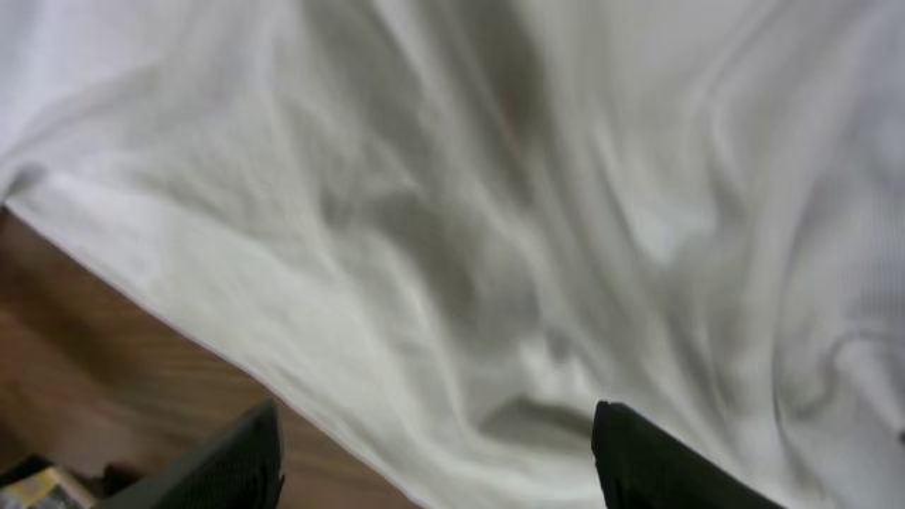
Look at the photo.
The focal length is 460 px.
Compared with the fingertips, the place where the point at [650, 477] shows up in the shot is lower.
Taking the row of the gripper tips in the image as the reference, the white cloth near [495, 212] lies above it.
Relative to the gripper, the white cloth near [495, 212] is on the right.
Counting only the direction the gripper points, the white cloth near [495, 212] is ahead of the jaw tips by 1 in.
